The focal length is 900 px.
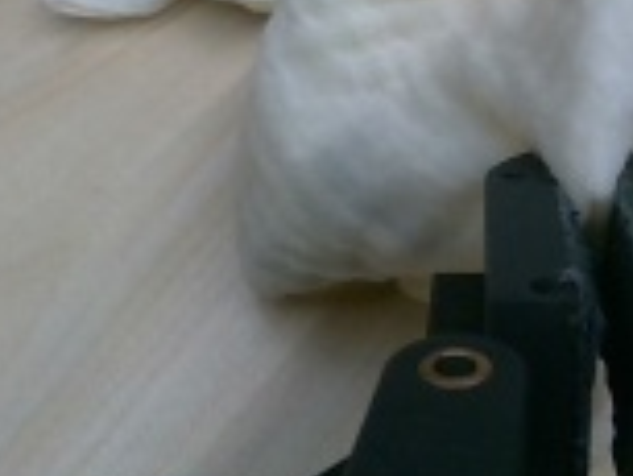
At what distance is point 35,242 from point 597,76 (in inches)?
4.03

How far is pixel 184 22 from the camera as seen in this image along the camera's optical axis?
0.177 m

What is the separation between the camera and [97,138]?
0.550 feet

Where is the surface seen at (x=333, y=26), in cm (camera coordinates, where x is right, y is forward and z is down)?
(0.3, 12.0, -2.8)

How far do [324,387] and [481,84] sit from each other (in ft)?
0.186

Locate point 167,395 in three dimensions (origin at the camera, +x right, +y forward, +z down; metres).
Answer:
(-0.021, 0.146, 0.024)

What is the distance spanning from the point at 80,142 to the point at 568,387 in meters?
0.115

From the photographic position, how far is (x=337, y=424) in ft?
0.459

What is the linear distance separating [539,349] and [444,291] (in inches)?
0.60

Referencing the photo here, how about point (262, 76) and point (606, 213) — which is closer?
point (606, 213)

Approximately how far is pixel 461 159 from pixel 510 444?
0.179ft

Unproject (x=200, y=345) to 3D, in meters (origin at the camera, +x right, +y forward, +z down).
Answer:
(-0.017, 0.148, 0.017)

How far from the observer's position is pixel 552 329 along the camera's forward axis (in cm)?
7.5

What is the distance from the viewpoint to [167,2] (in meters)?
0.179

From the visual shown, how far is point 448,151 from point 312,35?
0.025m

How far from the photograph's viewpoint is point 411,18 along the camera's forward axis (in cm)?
11.6

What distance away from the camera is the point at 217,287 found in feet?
0.500

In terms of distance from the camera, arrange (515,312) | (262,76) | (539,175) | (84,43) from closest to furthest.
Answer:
(515,312)
(539,175)
(262,76)
(84,43)

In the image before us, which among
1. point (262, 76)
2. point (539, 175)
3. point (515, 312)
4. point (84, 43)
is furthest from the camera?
point (84, 43)

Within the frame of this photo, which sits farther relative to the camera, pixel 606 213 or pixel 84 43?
pixel 84 43

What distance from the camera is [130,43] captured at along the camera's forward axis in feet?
0.578

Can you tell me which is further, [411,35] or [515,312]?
[411,35]

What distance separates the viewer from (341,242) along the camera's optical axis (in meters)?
0.119
